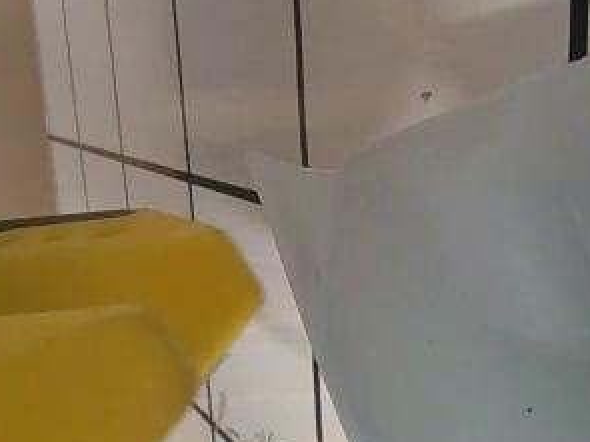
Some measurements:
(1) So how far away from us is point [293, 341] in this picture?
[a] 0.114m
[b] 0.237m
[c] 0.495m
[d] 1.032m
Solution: [b]
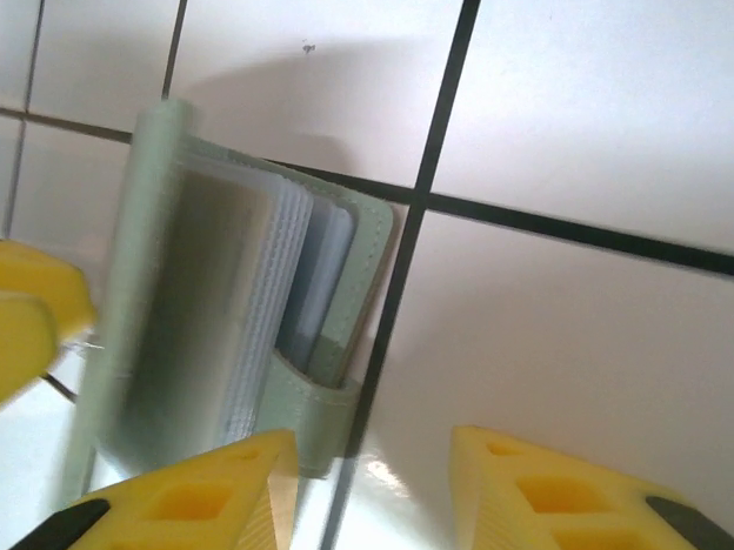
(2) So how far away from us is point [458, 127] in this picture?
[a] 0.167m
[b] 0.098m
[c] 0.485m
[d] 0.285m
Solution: [b]
